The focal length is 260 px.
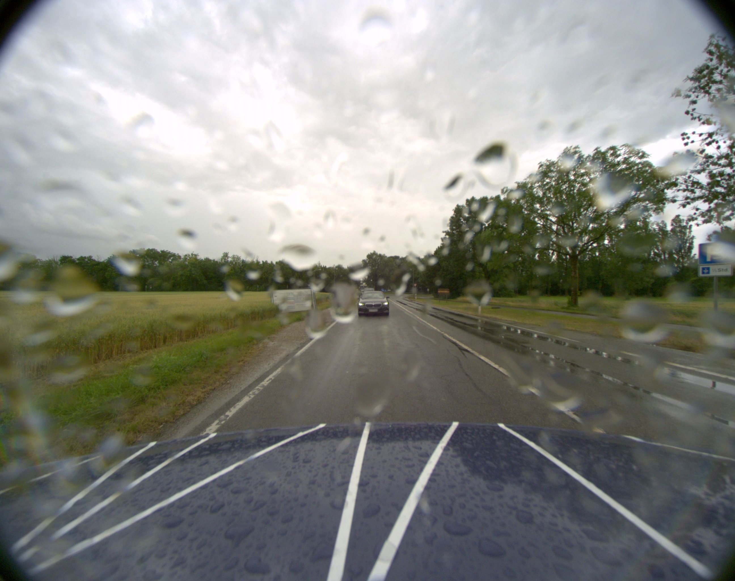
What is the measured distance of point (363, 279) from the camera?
250 ft

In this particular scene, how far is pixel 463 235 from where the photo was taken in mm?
33748

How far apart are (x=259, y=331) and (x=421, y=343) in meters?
6.26

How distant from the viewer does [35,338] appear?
6.13m

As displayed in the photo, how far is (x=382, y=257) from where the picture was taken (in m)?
74.1

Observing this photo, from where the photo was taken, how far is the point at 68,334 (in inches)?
278

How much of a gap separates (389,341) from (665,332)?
11.3 meters

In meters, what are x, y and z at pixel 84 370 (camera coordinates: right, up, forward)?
(-6.99, -1.89, 6.35)

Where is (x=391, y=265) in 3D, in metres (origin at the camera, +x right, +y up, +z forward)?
(6.82, 8.38, 76.87)

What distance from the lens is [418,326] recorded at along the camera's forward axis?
1119 centimetres

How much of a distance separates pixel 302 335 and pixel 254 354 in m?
3.13

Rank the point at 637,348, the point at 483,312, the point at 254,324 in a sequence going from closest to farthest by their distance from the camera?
the point at 637,348
the point at 254,324
the point at 483,312

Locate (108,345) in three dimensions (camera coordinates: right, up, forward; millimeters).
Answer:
(-7234, -1449, 7158)

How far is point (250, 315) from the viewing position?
1452cm

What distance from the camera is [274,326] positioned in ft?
38.0

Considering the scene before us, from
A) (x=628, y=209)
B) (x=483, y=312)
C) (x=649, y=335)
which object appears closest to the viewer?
(x=649, y=335)

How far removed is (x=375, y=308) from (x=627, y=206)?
1887cm

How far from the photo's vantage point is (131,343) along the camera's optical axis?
25.2 ft

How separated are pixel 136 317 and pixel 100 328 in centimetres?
259

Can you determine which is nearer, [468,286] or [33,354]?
[33,354]

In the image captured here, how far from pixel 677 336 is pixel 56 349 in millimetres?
18934

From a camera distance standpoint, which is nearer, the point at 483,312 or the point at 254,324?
the point at 254,324

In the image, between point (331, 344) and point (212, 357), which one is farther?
point (331, 344)
